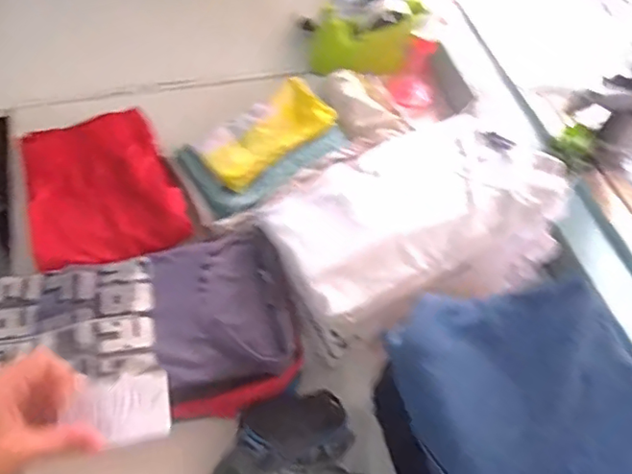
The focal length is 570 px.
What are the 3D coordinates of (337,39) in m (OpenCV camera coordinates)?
(0.036, -0.327, 0.941)

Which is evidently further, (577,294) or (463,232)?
(463,232)

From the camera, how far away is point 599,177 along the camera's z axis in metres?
0.792

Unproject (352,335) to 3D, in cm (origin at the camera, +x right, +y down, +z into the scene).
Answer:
(4.1, 11.3, 65.3)

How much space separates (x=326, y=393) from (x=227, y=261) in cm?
18.9

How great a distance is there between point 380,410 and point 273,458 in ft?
0.459

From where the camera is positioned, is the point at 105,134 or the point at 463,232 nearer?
the point at 463,232

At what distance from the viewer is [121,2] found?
3.530ft

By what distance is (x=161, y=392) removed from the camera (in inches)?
16.26

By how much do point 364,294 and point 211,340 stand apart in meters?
0.174

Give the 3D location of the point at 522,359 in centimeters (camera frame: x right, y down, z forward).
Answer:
(20.0, 11.9, 54.9)

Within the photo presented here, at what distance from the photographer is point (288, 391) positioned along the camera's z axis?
25.41 inches

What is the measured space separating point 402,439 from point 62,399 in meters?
0.395

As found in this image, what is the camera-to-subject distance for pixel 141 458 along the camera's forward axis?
2.054ft

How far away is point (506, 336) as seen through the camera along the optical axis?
0.557 metres

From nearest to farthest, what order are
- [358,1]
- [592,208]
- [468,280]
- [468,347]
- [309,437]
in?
[468,347] → [309,437] → [468,280] → [592,208] → [358,1]

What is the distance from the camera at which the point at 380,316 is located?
64.9cm

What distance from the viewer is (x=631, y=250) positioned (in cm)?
75.3

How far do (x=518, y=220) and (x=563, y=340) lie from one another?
161mm

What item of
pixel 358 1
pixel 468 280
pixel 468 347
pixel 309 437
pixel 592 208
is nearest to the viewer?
pixel 468 347

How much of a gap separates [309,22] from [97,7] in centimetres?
39.9

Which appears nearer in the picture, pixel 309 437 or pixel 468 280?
pixel 309 437

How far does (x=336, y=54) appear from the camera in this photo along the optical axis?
956 millimetres
